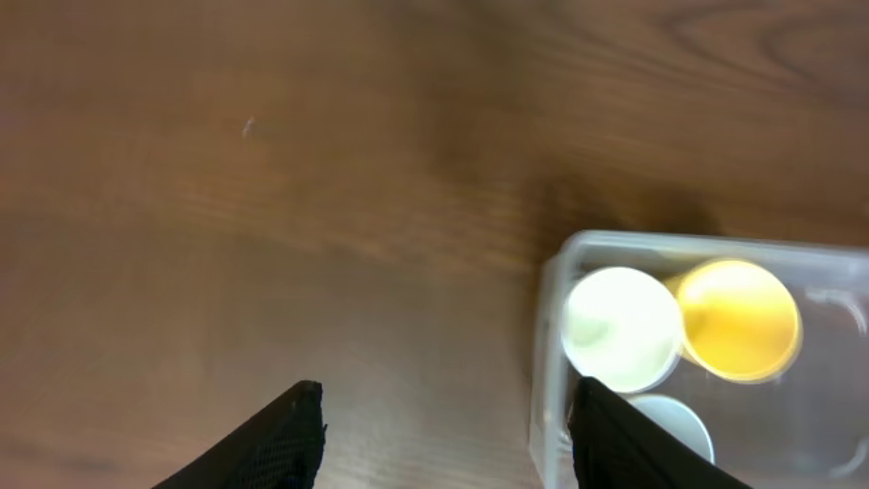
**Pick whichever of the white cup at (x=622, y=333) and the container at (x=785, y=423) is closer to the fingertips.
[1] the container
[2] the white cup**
2

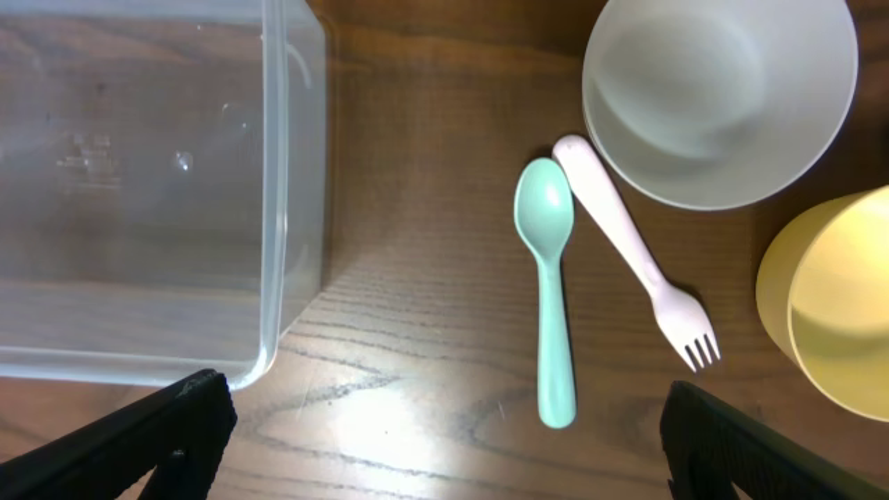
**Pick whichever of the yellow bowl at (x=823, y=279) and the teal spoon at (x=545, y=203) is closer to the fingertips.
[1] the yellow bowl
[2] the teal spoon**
2

